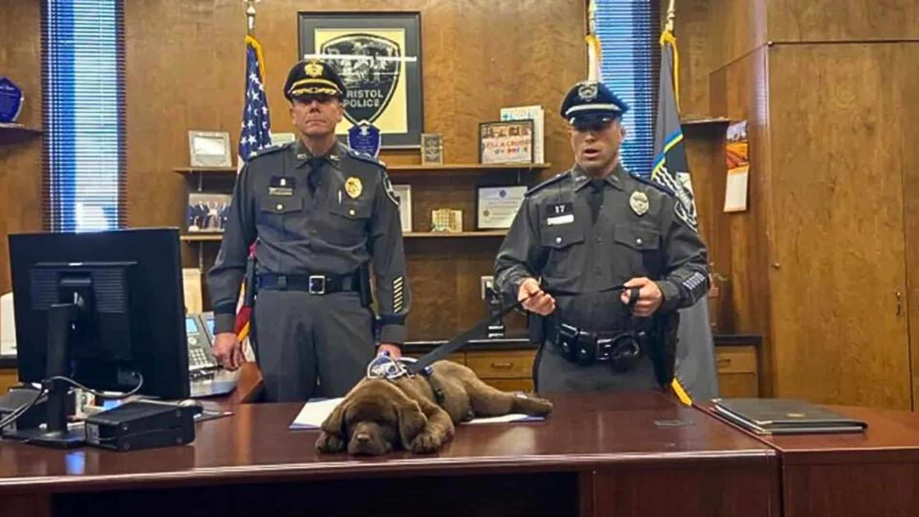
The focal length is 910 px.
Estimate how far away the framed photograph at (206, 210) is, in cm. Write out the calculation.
Opposite edges: (186, 205), (230, 205)
Real span ~ 20.8 cm
Apparent span = 230 - 186 = 44 px
Depth = focal length * real span / apparent span = 910 * 20.8 / 44 = 430.2 cm
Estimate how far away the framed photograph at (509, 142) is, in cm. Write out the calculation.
Opposite edges: (478, 142), (534, 142)
Real span ~ 26.7 cm
Apparent span = 534 - 478 = 56 px
Depth = focal length * real span / apparent span = 910 * 26.7 / 56 = 433.9 cm
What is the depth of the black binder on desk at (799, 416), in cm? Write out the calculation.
Opposite edges: (726, 419), (861, 419)
Real span ~ 25.7 cm
Apparent span = 861 - 726 = 135 px
Depth = focal length * real span / apparent span = 910 * 25.7 / 135 = 173.2 cm
